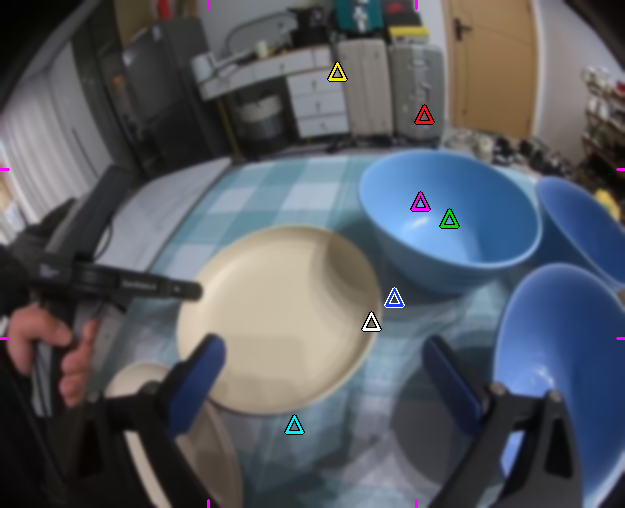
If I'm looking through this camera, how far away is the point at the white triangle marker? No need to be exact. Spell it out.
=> nineteen centimetres
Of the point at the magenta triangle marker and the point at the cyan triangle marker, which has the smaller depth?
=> the point at the cyan triangle marker
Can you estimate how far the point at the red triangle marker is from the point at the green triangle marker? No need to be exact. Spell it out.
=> one hundred forty-one centimetres
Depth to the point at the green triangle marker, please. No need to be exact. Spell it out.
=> twenty-five centimetres
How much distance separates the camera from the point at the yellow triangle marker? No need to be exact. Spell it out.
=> one hundred eight centimetres
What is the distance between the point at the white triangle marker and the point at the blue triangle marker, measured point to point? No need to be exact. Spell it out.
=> four centimetres
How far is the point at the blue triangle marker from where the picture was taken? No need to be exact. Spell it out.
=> twenty-two centimetres
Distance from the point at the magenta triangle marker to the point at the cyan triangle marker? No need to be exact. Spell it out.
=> twenty-five centimetres
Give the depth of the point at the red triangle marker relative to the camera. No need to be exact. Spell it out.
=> one hundred nineteen centimetres
